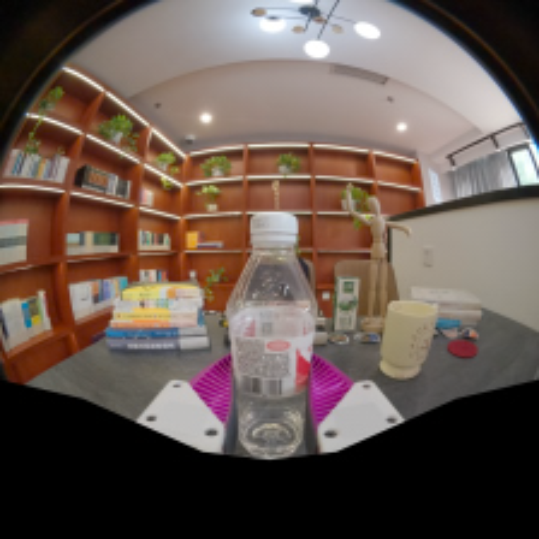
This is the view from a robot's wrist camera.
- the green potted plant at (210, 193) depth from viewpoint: 2.42 m
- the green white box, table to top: 0.13 m
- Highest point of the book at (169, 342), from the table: 0.02 m
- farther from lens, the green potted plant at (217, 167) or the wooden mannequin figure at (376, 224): The green potted plant
